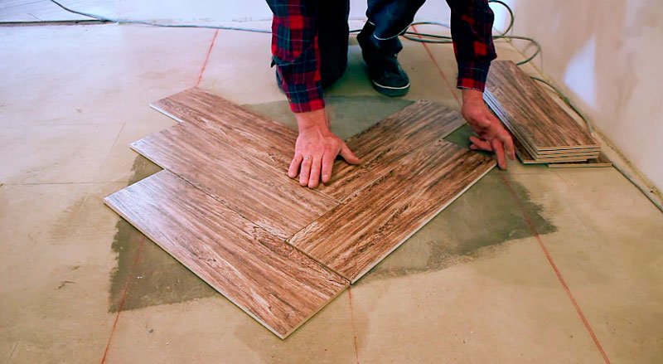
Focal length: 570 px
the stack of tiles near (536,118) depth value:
123 centimetres.
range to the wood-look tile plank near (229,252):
94 centimetres.
